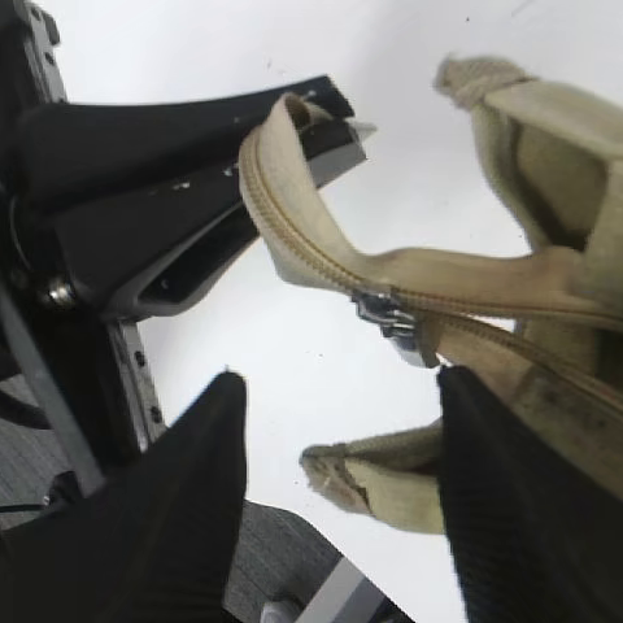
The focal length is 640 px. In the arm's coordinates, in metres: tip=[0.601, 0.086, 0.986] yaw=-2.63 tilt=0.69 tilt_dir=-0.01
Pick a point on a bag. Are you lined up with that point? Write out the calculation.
Bag: at (592, 422)
Spot straight below the gripper: (598, 302)
Gap right in the image ≈ 0.040 m
Gap up in the image ≈ -0.001 m
Image right, in the arm's axes = (cos(yaw), sin(yaw)) = (cos(-2.63), sin(-2.63)) = (-0.872, -0.490)
Image up, in the arm's axes = (-sin(yaw), cos(yaw)) = (0.490, -0.872)
Move = gap right · image right + gap up · image up = 0.040 · (-0.872, -0.490) + (-0.001) · (0.490, -0.872) = (-0.035, -0.019) m
New position = tip + move = (0.601, 0.086) + (-0.035, -0.019) = (0.566, 0.067) m
Length of the move = √((-0.035)² + (-0.019)²) = 0.040 m
Lined up (within 0.02 m)? 0.040 ≥ 0.02, so no
